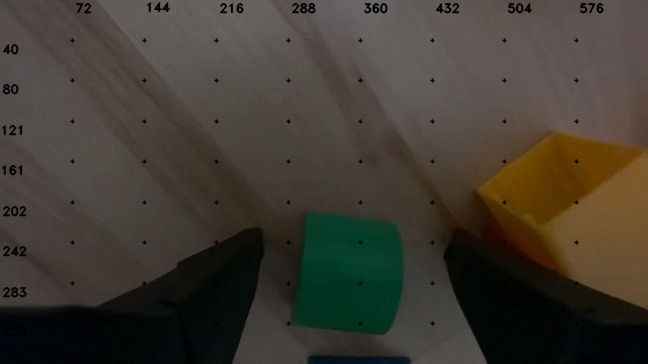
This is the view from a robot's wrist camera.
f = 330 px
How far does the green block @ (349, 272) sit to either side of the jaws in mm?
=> 4 mm left
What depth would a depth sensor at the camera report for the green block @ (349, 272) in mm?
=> Approx. 89 mm
